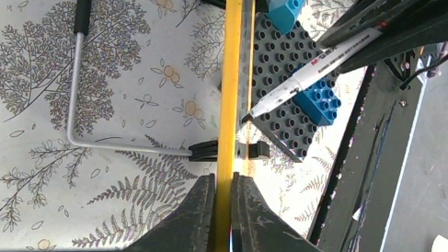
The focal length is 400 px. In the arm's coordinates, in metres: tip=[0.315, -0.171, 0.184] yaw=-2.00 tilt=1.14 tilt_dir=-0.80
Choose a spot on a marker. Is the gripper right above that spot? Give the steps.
Marker: pixel (325, 63)
Spot straight below the gripper: (81, 186)
Gap right in the image ~ 0.062 m
Gap up in the image ~ 0.061 m
Image right, in the arm's axes = (cos(yaw), sin(yaw)) = (cos(-2.00), sin(-2.00)) = (-0.416, -0.909)
Image up, in the arm's axes = (-sin(yaw), cos(yaw)) = (0.909, -0.416)
Move = gap right * image right + gap up * image up = 0.062 * (-0.416, -0.909) + 0.061 * (0.909, -0.416) = (0.030, -0.082) m
Goal = tip + move = (0.315, -0.171) + (0.030, -0.082) = (0.345, -0.253) m
Distance to move = sqrt(0.030**2 + (-0.082)**2) = 0.087 m
Lined up (within 0.02 m)? 0.087 >= 0.02, so no
